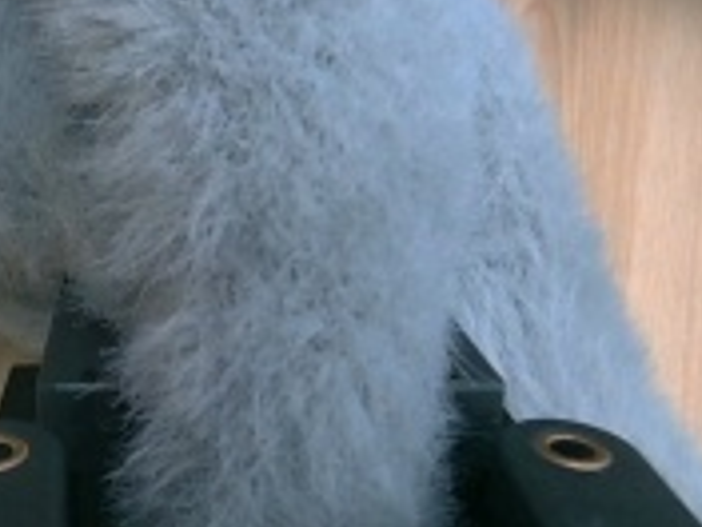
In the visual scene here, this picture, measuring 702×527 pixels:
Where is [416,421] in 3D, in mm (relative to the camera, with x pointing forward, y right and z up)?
(80, 6, -14)

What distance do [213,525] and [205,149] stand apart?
0.108 feet

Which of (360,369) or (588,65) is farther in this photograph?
(588,65)

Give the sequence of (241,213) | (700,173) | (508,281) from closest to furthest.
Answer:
(241,213), (508,281), (700,173)

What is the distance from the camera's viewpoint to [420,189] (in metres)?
0.084

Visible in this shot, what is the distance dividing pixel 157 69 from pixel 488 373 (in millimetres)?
44

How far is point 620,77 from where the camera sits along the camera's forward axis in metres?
0.250

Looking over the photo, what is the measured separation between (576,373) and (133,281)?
2.35 inches

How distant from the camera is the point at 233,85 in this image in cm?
7.9

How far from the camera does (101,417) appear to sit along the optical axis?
0.078m

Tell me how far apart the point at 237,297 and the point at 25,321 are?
0.128 ft

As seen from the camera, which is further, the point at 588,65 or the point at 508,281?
the point at 588,65

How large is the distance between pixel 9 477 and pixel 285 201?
34mm

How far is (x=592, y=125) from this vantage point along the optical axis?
0.232 metres

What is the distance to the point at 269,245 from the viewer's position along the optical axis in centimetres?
7.7

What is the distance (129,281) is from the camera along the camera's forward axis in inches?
3.10

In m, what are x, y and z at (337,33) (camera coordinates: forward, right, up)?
(0.083, -0.002, 0.021)

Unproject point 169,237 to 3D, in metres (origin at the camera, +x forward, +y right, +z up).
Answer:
(0.076, -0.016, 0.002)

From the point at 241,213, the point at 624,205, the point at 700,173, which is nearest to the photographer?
the point at 241,213

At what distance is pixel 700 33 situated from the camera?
287 mm

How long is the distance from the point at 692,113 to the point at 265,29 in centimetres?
20.8

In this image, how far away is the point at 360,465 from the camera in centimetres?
7.6
